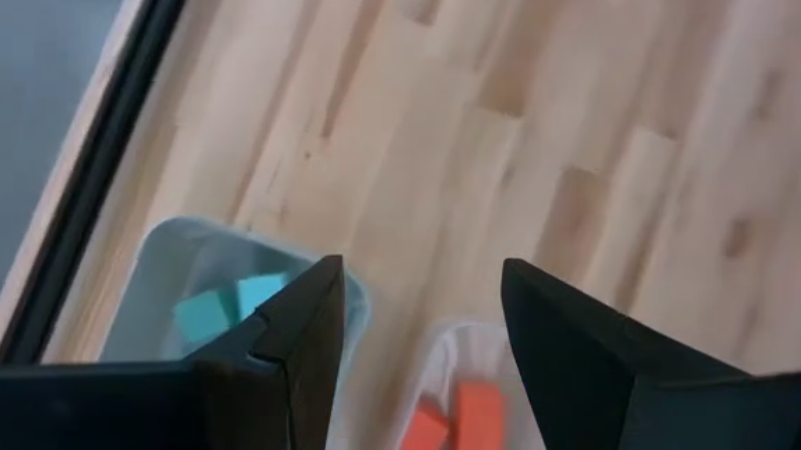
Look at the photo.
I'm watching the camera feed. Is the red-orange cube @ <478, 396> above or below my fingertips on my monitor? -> below
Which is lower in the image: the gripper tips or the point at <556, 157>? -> the gripper tips
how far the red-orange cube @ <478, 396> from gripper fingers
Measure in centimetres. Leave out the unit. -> 24.1
